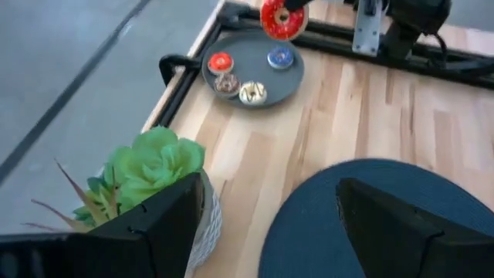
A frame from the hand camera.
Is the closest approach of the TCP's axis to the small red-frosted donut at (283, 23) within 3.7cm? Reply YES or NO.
NO
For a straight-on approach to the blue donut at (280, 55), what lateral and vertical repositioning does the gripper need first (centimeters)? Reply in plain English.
Shift it 5.1cm right and 4.7cm up.
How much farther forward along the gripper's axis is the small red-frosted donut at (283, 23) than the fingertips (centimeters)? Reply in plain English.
18.6cm forward.
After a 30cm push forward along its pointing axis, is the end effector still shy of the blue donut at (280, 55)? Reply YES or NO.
YES
